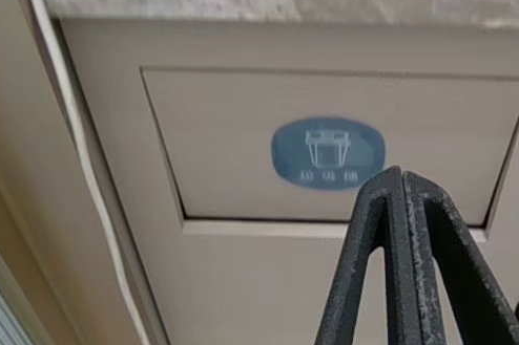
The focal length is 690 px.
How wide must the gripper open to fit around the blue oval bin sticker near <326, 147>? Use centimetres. 9.9 cm
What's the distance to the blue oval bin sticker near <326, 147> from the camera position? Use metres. 0.597 m
